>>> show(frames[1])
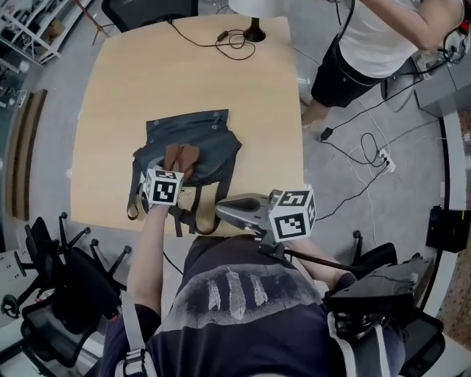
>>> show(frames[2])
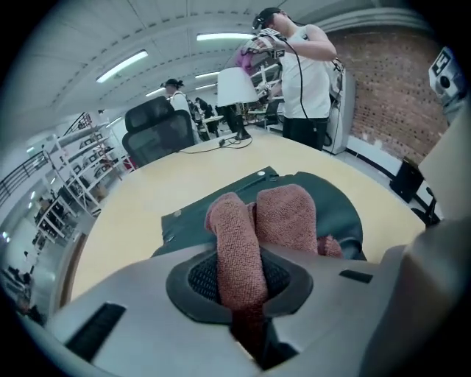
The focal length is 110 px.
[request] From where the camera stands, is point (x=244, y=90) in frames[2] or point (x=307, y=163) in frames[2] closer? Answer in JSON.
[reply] {"value": "point (x=307, y=163) in frames[2]"}
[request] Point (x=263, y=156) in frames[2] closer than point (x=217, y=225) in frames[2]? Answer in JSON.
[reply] {"value": false}
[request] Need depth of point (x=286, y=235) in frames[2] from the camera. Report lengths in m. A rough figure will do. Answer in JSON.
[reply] {"value_m": 0.10}
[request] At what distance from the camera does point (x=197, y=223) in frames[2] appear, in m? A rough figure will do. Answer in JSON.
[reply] {"value_m": 0.20}
